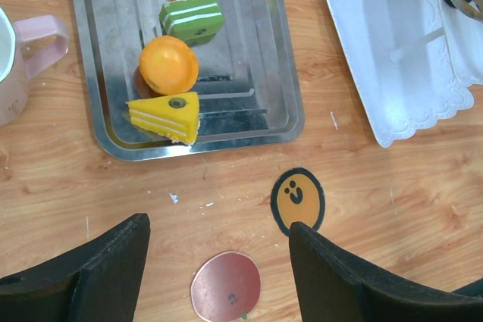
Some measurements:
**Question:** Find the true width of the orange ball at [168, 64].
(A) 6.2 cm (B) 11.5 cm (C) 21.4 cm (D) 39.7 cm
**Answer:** A

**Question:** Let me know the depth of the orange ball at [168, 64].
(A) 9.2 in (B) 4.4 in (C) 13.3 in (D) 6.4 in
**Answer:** C

